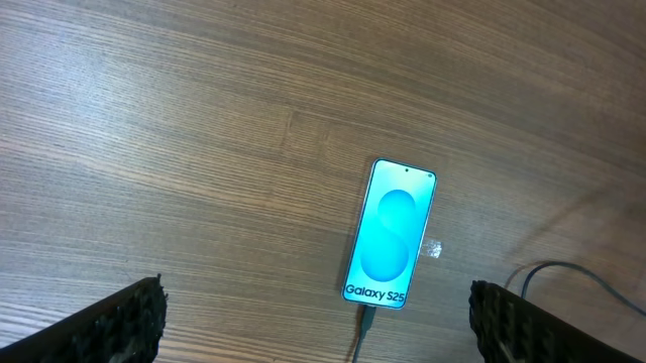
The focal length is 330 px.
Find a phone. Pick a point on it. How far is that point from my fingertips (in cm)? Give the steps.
Where the fingertips would meet: at (320, 298), depth ~ 9.5 cm
Phone: at (398, 201), depth ~ 32.9 cm
Forward = object depth - fingertip depth = 32.9 - 9.5 = 23.4 cm
Right of the fingertips ~ 7.5 cm
Down from the fingertips ~ -1.5 cm
Distance = sqrt(forward**2 + right**2 + down**2) = sqrt(23.4**2 + 7.5**2 + (-1.5)**2) = 24.6 cm
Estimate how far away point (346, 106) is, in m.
0.320
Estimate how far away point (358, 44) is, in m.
0.318
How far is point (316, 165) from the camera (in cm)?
31.8
